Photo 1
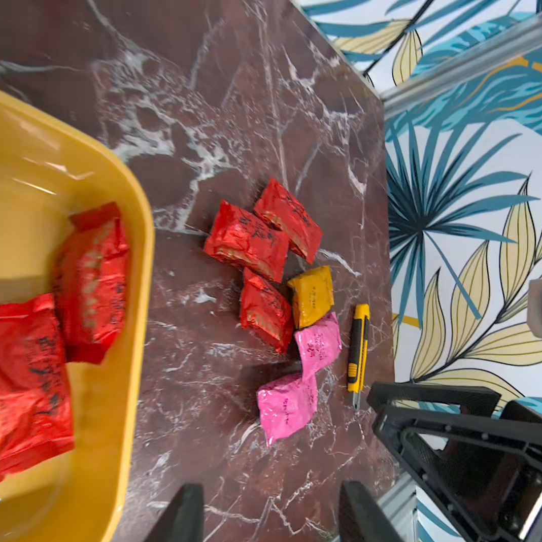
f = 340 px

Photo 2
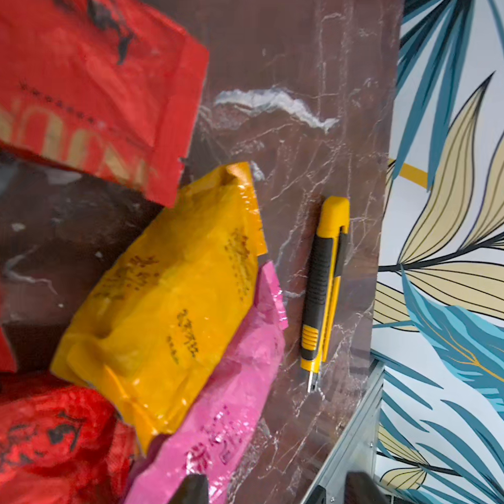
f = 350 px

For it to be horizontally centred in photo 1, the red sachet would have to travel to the right.
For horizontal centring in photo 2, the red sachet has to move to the right.
